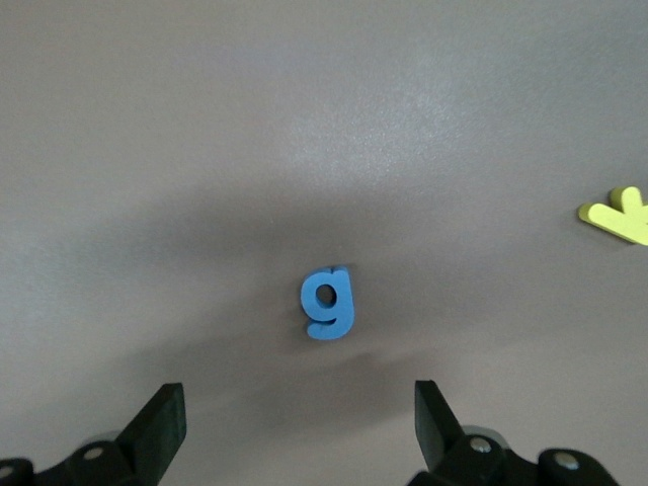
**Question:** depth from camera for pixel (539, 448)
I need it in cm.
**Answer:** It's 19.6 centimeters away.

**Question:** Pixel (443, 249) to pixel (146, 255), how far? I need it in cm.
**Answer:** My estimate is 14.0 centimeters.

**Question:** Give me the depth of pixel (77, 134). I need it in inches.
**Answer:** Its depth is about 6.9 inches.

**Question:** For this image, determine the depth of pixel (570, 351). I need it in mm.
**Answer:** 188 millimeters.

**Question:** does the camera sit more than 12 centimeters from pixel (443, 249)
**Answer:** yes

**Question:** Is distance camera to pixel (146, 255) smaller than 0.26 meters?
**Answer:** yes

